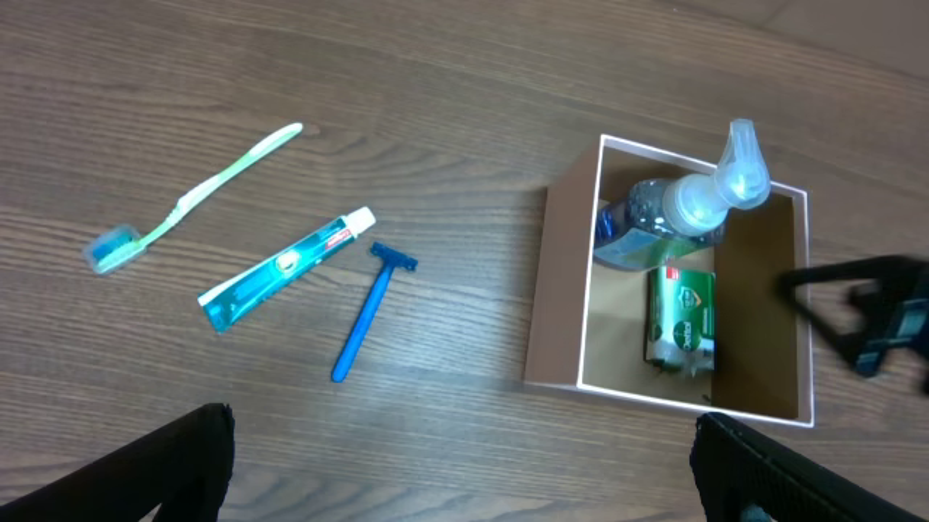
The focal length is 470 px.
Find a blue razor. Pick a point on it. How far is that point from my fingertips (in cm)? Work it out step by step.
Where the fingertips would meet: at (461, 429), depth ≈ 9.5 cm
Blue razor: at (395, 260), depth ≈ 39.0 cm
Forward = object depth - fingertip depth = 39.0 - 9.5 = 29.5 cm
Right of the fingertips ≈ -5.7 cm
Down from the fingertips ≈ -3.6 cm
Straight-line distance = √(forward² + right² + down²) = √(29.5² + (-5.7)² + (-3.6)²) = 30.3 cm
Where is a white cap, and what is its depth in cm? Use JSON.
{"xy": [701, 196], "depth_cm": 31.7}
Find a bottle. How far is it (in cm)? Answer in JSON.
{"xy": [662, 224], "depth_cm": 34.0}
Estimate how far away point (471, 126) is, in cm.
44.4
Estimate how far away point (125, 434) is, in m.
0.33
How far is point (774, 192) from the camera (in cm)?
38.0
